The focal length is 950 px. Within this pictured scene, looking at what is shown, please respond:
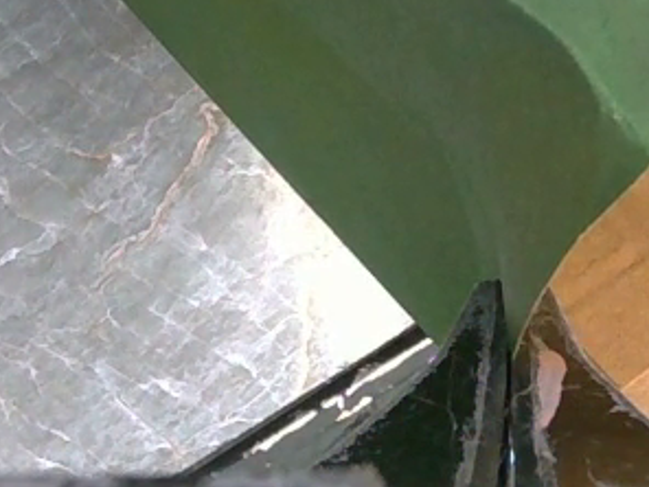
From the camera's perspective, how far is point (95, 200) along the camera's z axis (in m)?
0.33

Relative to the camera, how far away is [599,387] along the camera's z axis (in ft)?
0.32

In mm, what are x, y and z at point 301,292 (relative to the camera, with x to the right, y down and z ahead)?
(-7, 18, 366)

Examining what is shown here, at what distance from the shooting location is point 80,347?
1.118 ft

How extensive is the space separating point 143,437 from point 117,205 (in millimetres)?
82

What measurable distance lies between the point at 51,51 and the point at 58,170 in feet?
0.12

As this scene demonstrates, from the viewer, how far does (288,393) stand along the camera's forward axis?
1.215 ft

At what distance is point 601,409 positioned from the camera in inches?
3.56

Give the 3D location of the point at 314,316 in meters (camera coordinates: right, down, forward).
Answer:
(-0.002, 0.027, 0.369)

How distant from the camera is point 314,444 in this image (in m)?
0.38

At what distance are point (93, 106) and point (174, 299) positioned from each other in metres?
0.07

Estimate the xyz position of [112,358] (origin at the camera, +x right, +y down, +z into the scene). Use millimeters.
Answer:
(-69, 38, 345)

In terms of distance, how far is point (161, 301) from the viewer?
347 mm

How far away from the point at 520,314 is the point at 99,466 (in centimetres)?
25.9

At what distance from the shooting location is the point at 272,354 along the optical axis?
36.6 cm

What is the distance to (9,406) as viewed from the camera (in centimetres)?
33.6
